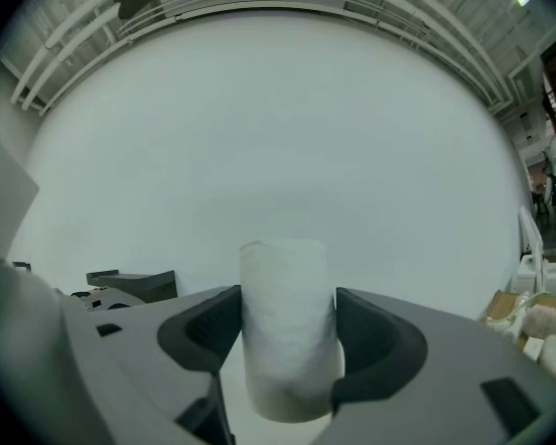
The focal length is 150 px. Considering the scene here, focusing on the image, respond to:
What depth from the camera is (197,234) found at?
283mm

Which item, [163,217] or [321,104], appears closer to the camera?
[163,217]

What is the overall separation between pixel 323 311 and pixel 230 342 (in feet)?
0.193

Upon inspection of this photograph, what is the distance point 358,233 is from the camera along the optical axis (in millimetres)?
293

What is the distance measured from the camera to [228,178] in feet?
0.985

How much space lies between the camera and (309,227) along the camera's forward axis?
0.956 feet

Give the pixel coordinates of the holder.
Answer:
[134,281]

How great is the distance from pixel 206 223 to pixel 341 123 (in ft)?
1.329

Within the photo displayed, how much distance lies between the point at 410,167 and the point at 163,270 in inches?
25.91

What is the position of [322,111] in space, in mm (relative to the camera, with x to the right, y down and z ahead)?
(115, -298, 336)

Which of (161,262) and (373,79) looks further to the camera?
(373,79)

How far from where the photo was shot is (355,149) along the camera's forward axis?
1.056 ft

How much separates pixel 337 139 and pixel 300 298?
1.217 ft

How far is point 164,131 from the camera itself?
1.029ft

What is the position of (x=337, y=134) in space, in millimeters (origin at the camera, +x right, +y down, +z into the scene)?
(147, -221, 326)

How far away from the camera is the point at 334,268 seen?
0.281 metres

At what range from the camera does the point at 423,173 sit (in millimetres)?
323

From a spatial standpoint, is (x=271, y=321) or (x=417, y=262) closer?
(x=271, y=321)
